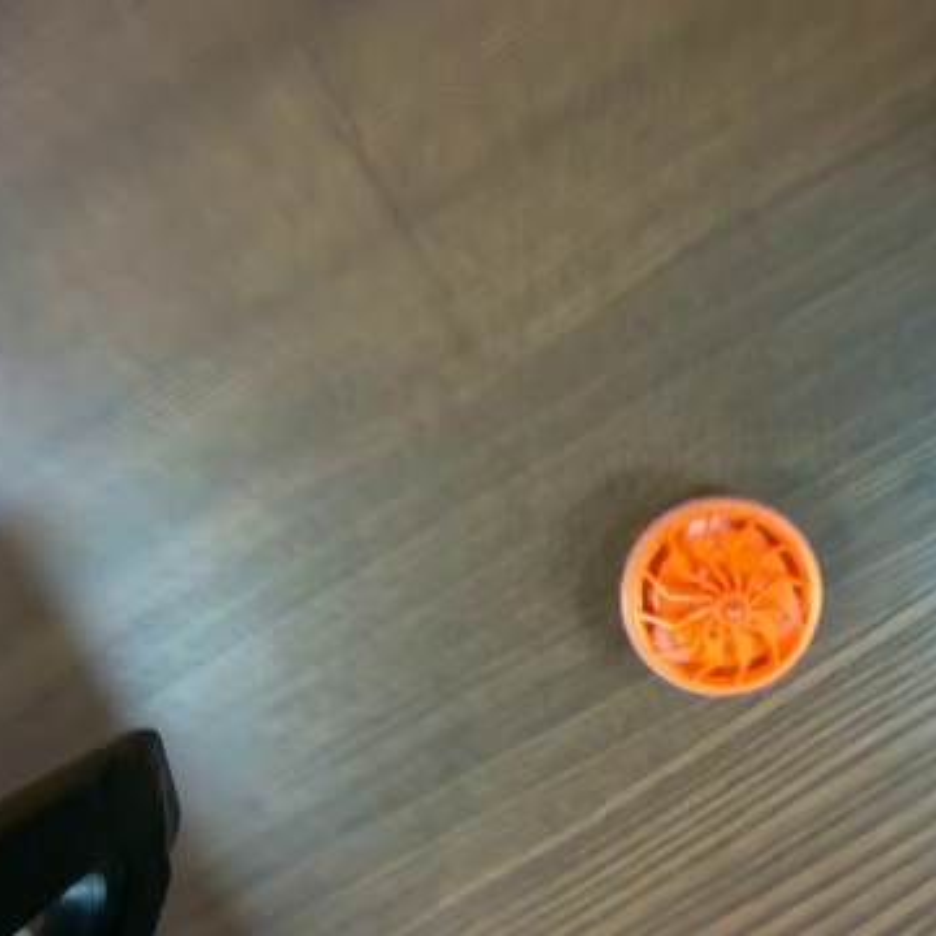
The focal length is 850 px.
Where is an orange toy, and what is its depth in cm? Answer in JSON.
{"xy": [724, 588], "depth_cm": 21.7}
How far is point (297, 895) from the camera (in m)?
0.243
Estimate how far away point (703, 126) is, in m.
0.232
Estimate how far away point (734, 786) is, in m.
0.245
